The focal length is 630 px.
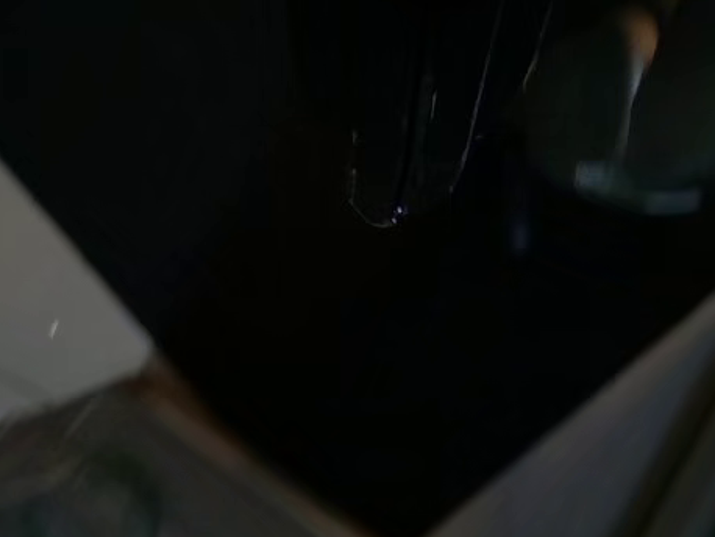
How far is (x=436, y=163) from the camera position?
0.085 metres

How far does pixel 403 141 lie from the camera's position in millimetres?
79

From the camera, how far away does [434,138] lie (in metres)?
0.079

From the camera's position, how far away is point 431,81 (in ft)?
0.225

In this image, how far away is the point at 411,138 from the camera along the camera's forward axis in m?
0.078

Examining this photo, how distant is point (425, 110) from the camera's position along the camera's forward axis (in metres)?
0.073

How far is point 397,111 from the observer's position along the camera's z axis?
7.3cm
